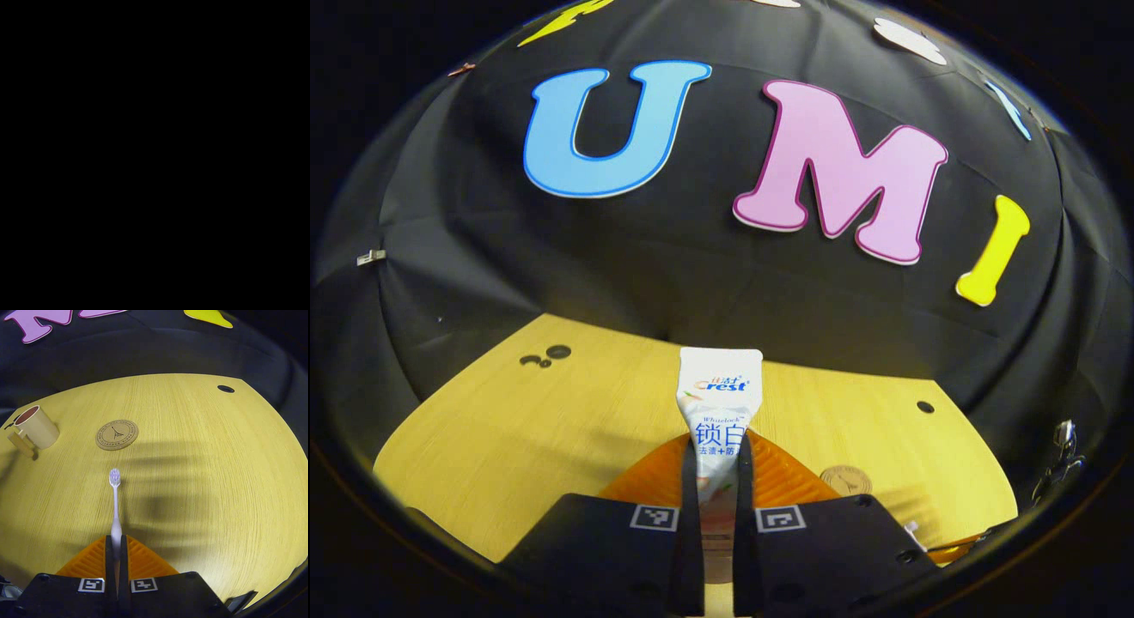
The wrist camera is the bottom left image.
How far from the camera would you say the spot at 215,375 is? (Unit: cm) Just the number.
47.0
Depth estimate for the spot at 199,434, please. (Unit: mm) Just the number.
291
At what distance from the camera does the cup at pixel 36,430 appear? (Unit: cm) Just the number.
26.2
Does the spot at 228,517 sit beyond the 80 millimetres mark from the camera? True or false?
true
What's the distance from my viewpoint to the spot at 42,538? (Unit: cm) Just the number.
17.9
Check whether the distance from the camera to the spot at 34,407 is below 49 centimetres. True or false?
true
